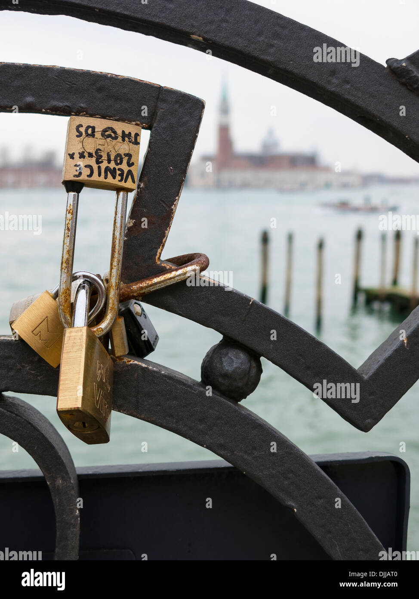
est. length of the gold padlock with writing at (84, 377) ... 7.9 cm
width of the rusty metal shackle at (113, 265) ... 3.1 cm
the brass padlock at (100, 170) span ... 11.2 cm
the rusty metal shackle at (113, 265) estimated length ... 7.6 cm
farther target (the gold padlock with writing at (84, 377), the black padlock at (138, 329)) ... the black padlock
